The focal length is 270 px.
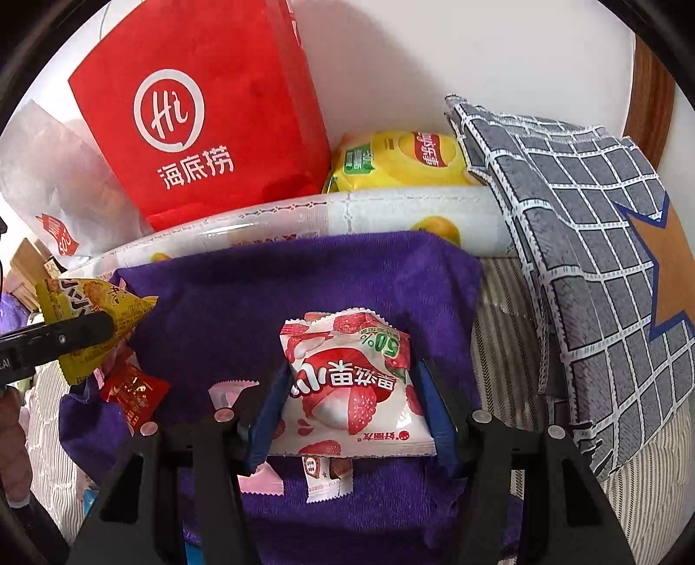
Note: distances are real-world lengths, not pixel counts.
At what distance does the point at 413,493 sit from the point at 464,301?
0.380ft

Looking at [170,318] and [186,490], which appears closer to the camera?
[186,490]

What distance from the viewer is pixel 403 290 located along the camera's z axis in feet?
0.558

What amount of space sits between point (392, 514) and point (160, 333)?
0.761ft

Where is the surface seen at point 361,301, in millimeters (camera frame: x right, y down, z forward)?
(6, 4, 182)

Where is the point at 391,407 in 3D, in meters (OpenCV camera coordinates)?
(0.014, 0.041, 0.091)

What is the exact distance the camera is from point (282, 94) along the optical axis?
0.145 meters

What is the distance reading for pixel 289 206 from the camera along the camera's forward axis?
18.9 centimetres

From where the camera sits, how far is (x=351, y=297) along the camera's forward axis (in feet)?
0.608

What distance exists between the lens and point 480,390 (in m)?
0.148

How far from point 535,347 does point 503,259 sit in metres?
0.083

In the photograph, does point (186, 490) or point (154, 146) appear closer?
point (186, 490)

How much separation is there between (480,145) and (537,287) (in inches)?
3.99

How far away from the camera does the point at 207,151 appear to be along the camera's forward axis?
0.598ft

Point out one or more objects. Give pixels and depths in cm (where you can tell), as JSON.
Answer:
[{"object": "yellow chips bag", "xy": [404, 161], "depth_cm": 22.9}, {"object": "grey checked cushion", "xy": [587, 244]}]

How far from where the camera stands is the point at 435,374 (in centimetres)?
10.0

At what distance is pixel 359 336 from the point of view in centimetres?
11.0

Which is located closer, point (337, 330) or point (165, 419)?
point (337, 330)
